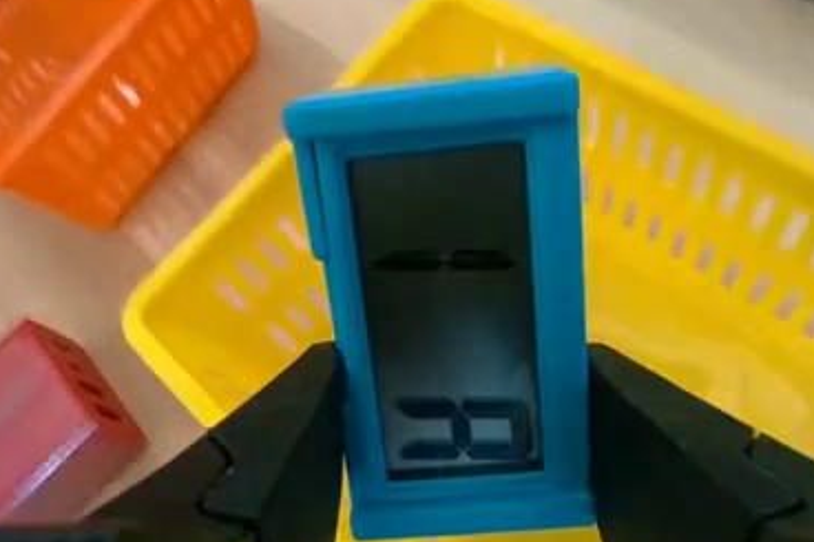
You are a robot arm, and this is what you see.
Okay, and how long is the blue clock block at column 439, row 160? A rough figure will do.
6 centimeters.
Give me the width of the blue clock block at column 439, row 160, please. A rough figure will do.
3 centimeters.
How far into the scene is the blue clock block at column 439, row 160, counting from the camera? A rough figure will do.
9 centimeters.
